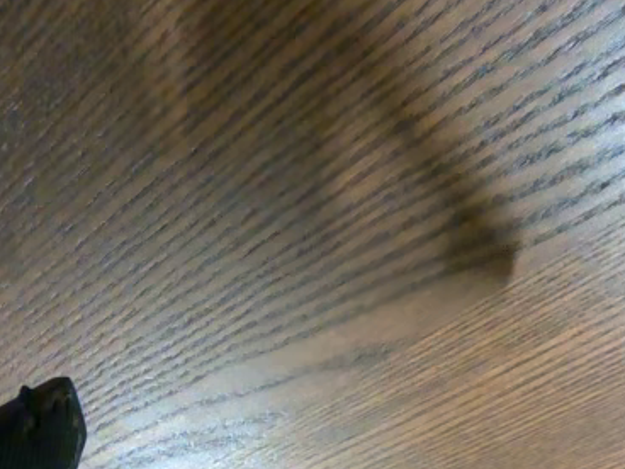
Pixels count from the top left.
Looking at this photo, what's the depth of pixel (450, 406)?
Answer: 13.7 cm
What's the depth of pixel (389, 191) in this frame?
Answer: 10.6 cm
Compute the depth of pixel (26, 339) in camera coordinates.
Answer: 13.8 cm
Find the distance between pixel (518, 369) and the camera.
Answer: 12.9 cm
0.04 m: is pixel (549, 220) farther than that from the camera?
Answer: Yes
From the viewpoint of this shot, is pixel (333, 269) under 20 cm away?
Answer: Yes
